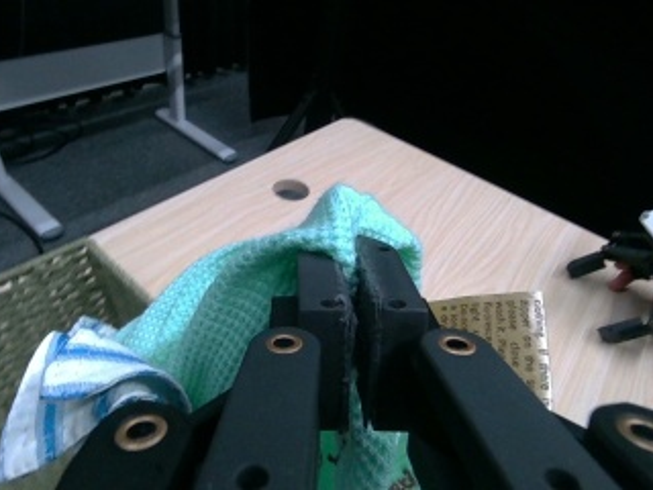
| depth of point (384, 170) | 0.671 m |
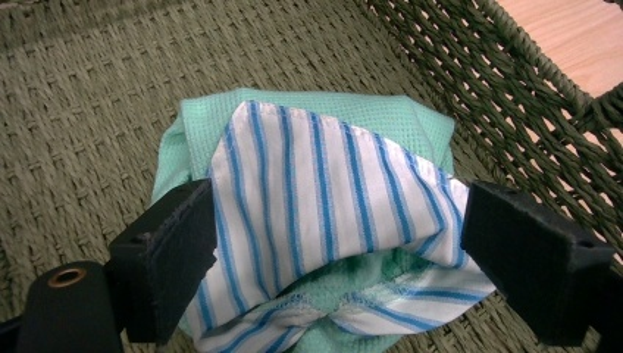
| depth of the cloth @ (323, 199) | 0.134 m |
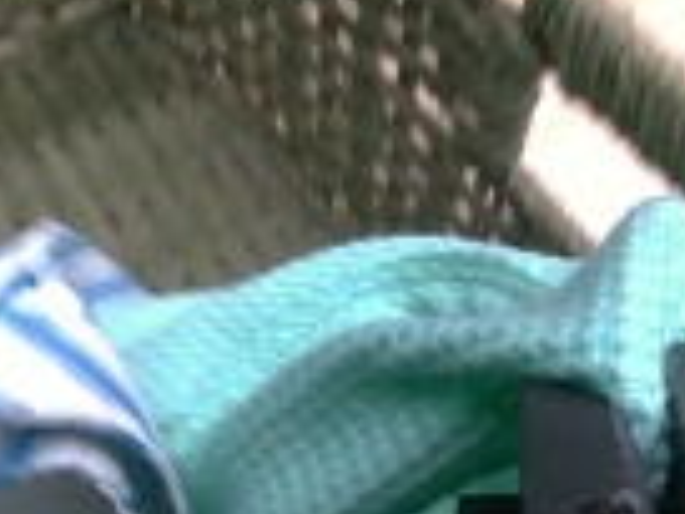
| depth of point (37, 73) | 0.317 m |
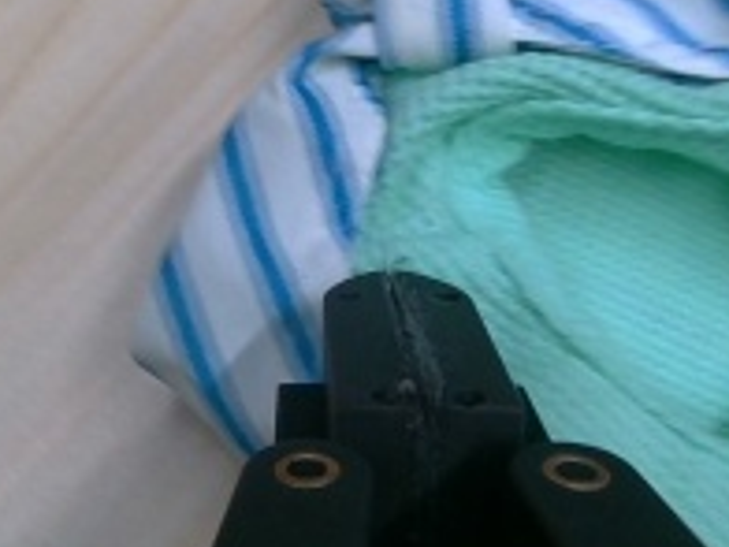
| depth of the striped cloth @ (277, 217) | 0.097 m |
